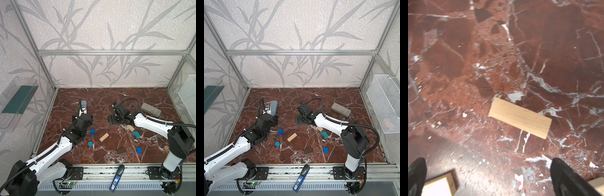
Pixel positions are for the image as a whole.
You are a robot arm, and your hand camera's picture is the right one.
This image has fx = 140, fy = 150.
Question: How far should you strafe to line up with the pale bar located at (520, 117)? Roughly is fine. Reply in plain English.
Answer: The left-right offset of the pale bar located at (520, 117) with respect to the end effector is 2 in right.

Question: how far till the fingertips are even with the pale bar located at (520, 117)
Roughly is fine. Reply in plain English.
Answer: Ignoring sideways offset, the pale bar located at (520, 117) is ahead of the fingertips along the gripper's pointing direction by 3 in.

